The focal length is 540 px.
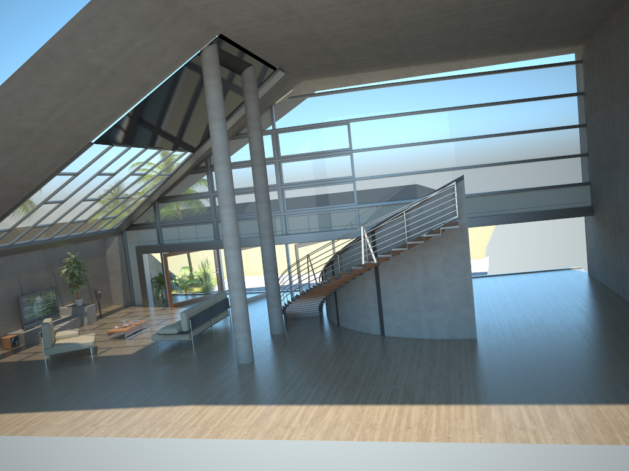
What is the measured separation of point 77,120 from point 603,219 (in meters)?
14.0

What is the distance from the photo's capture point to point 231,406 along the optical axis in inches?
379

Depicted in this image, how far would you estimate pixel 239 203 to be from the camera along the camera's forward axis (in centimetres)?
1848

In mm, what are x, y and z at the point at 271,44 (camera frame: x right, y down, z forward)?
(-1008, -4454, 12680)

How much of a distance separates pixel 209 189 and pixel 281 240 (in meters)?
3.17

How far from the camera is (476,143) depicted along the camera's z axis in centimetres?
1702

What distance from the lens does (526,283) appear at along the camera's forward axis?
681 inches

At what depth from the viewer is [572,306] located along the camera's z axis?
45.9 ft

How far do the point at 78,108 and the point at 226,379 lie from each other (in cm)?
616

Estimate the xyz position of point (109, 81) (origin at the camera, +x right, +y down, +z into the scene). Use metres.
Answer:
(-3.95, -2.97, 10.51)

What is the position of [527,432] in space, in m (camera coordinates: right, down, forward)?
(2.97, 2.74, 7.58)

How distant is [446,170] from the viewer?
1711 cm

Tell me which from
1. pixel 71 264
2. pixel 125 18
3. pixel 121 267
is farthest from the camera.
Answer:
pixel 121 267

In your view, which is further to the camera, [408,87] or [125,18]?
[408,87]

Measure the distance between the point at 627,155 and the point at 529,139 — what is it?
4061mm

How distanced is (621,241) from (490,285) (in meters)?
4.41

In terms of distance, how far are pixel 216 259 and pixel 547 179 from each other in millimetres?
11973

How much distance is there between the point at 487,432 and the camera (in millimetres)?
7695

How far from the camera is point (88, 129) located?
1175cm

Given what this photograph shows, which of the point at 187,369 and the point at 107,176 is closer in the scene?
the point at 187,369

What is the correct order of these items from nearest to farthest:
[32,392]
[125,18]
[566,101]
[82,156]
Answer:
[125,18]
[32,392]
[82,156]
[566,101]

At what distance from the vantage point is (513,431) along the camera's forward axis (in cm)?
764

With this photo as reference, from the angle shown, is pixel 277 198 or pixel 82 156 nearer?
pixel 82 156
